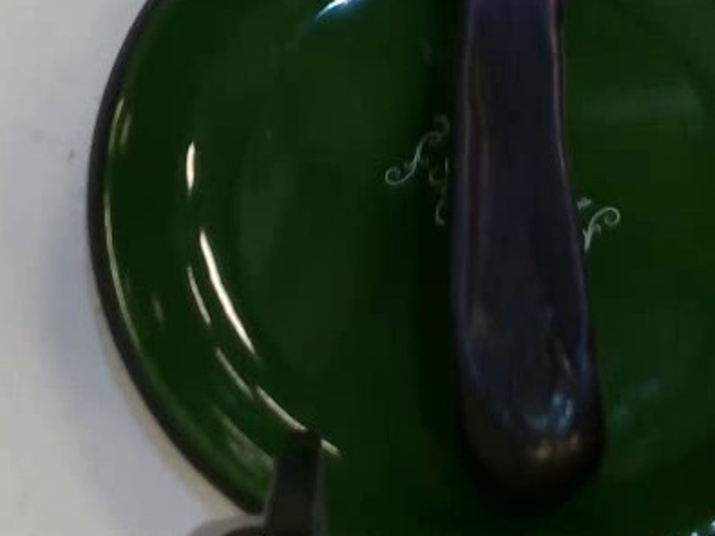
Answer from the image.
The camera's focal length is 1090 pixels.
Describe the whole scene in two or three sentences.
A long, dark purple eggplant lies on a glossy green plate with a dark rim and pale swirl decorations. The plate rests on a white surface and shows bright reflections. A dark gripper finger pokes in at the bottom edge.

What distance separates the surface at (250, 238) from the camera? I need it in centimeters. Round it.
33 centimeters

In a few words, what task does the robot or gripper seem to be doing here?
Moving food on or off a dish

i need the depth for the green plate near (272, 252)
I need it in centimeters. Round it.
33 centimeters

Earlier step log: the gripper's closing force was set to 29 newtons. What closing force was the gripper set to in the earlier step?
The gripper's closing force was set to 29 newtons.

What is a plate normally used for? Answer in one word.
Serving

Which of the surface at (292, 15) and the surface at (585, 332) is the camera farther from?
the surface at (292, 15)

